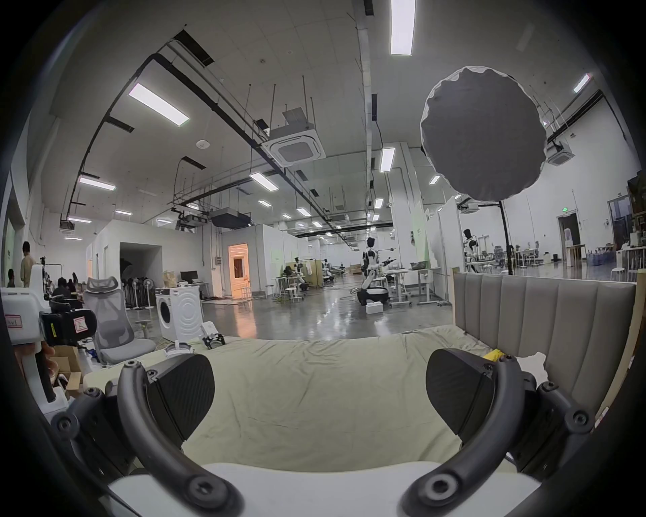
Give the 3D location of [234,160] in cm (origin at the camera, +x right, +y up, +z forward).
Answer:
(-327.2, 361.9, 595.1)

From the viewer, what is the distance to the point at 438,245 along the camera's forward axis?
3.384 m

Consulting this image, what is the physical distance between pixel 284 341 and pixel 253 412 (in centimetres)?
74.3

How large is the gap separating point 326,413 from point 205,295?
316.55 inches

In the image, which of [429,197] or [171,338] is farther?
[429,197]

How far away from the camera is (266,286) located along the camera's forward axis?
7.066 m

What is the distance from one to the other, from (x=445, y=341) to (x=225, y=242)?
8486 millimetres

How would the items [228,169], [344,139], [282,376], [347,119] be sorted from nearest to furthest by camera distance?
[282,376] < [347,119] < [344,139] < [228,169]

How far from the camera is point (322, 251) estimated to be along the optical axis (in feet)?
26.100

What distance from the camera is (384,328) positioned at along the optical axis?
8.557 feet

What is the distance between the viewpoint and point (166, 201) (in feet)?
21.931

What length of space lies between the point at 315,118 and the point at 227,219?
495.2cm

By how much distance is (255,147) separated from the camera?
3.447 meters

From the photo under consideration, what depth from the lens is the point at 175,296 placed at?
2224mm

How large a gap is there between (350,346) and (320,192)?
833.4 cm

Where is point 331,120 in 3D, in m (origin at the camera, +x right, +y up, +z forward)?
(0.264, 4.122, 4.750)

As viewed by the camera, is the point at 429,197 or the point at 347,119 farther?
the point at 429,197

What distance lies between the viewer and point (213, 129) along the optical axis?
415.2 cm

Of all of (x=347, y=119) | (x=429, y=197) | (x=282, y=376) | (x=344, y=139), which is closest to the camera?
(x=282, y=376)

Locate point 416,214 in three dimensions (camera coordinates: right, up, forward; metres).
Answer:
(2.201, 1.049, 4.117)

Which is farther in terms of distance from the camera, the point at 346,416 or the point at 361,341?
the point at 361,341

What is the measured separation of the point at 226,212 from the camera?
21.340ft

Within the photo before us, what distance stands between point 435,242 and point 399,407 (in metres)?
3.781
